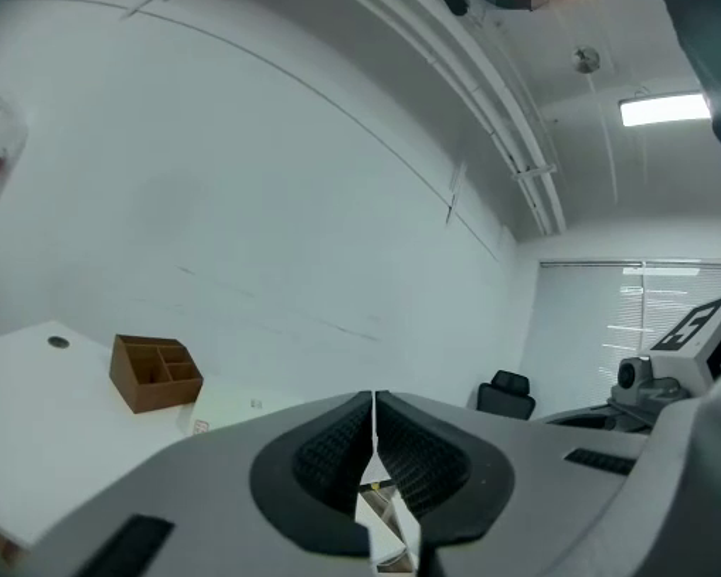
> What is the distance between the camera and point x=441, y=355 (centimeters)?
148.0
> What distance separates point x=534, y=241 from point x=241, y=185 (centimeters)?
285.3
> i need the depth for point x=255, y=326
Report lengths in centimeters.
85.8
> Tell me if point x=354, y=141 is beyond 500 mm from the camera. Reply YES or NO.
YES.
